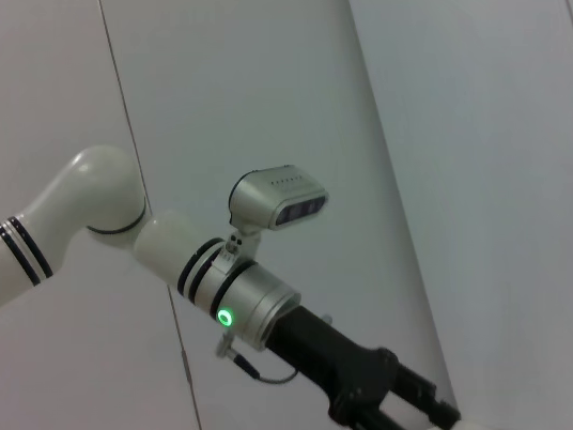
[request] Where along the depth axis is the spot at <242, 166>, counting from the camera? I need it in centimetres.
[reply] 99.0 centimetres
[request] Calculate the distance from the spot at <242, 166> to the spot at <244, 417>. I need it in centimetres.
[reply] 37.2 centimetres
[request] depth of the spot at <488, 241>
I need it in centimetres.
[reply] 83.6 centimetres
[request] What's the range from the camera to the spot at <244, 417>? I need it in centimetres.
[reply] 95.1 centimetres
